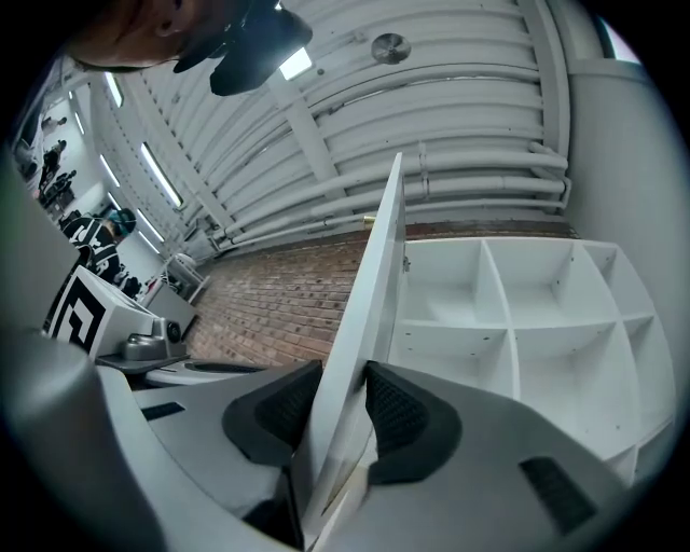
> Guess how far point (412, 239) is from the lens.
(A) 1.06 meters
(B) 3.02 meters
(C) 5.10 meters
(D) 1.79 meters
(A) 1.06 meters
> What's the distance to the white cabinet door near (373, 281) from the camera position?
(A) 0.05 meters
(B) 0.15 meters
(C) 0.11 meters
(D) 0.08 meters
(C) 0.11 meters
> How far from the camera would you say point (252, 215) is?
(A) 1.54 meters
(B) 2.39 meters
(A) 1.54 meters
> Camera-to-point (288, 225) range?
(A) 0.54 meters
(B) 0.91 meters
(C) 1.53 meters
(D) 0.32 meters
(C) 1.53 meters
